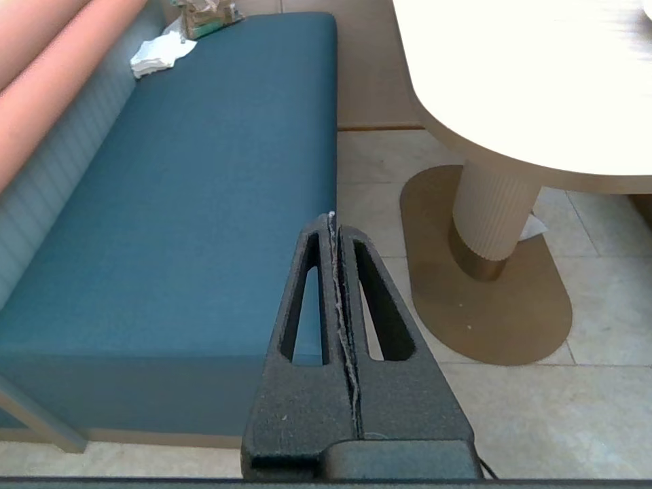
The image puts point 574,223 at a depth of 1360 millimetres.
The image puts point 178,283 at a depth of 651 millimetres.
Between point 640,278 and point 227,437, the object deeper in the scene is point 640,278.
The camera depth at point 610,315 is 1152 millimetres.
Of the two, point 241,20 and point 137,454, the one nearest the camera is point 137,454.
